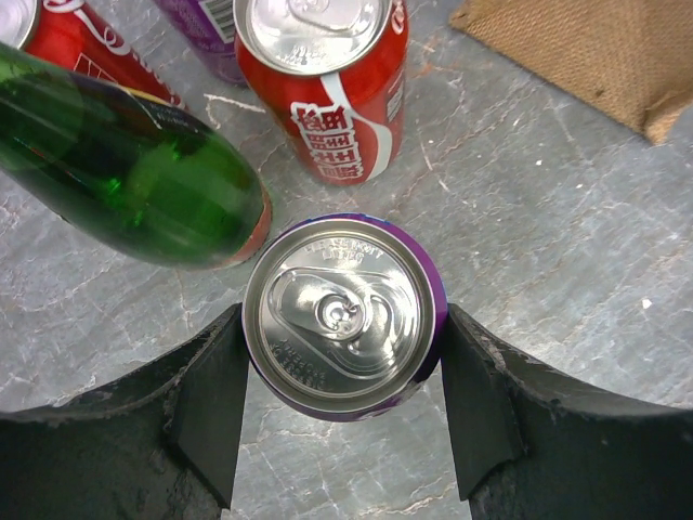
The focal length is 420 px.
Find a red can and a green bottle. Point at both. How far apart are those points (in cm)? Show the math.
Red can: pixel (319, 87), depth: about 14.3 cm
Green bottle: pixel (130, 163), depth: about 13.1 cm
Difference in the image plane: about 6.5 cm
Depth difference = 14.3 - 13.1 = 1.2 cm
Distance = sqrt(difference in the image plane^2 + depth difference^2) = sqrt(6.5^2 + 1.2^2) = 6.6 cm
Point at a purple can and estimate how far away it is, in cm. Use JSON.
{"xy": [341, 314], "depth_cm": 11.7}
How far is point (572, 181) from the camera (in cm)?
23.9
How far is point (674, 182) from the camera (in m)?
0.234
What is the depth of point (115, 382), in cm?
8.4
